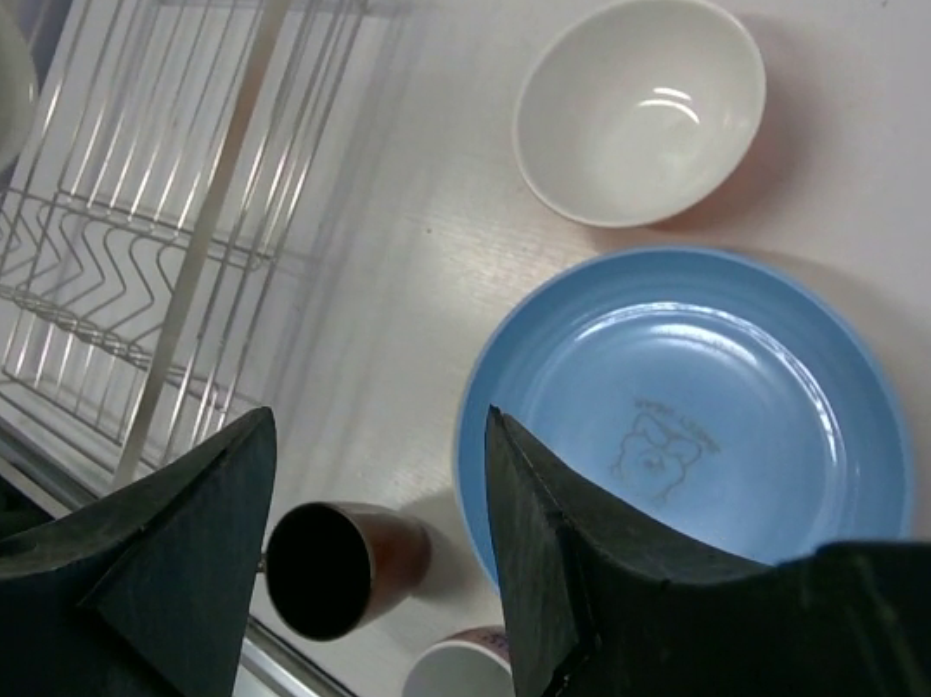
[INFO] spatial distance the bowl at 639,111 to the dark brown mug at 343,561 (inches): 11.8
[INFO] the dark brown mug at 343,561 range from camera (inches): 14.9
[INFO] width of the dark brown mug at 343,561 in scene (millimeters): 63
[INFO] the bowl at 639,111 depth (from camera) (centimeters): 37.4
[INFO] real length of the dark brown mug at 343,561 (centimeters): 9.1
